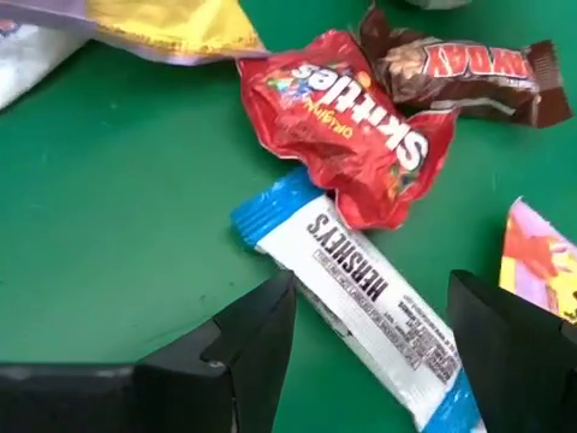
Distance of the spot at pixel (485, 226) from the lens, in cm? -> about 14.8cm
What is the direct line distance between the spot at pixel (100, 43) and the spot at pixel (485, 226), in cm? -> about 15.3cm
Is the spot at pixel (100, 43) further away from the camera than the spot at pixel (423, 387)? Yes or no? -> yes
Let me know the depth of the spot at pixel (184, 64). (in cm) -> about 12.7cm
I'd like the distance from the camera to the spot at pixel (429, 288). (in cm) -> about 13.2cm
How far away from the viewer does the spot at pixel (123, 23) sit, in cm? -> about 11.1cm
How far does the spot at pixel (63, 21) lie from the point of view of this shot, in cm? -> about 10.4cm
